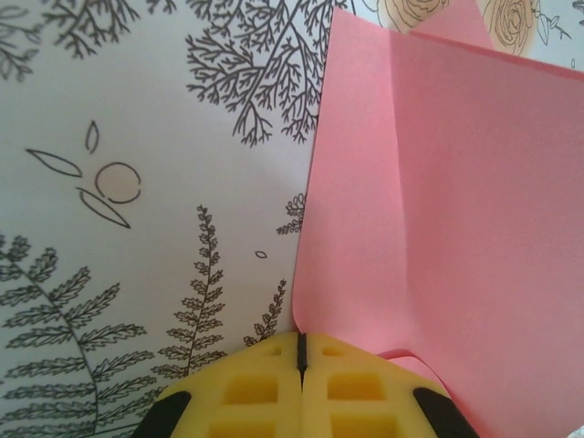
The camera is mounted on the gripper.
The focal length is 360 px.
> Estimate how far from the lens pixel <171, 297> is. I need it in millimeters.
Around 72 mm
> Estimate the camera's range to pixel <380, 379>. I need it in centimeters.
Around 6.8 cm
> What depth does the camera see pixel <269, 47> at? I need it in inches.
Around 2.8 in
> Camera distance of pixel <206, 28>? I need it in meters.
Around 0.064 m
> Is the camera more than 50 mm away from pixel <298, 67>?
Yes
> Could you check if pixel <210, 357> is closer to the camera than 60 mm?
No
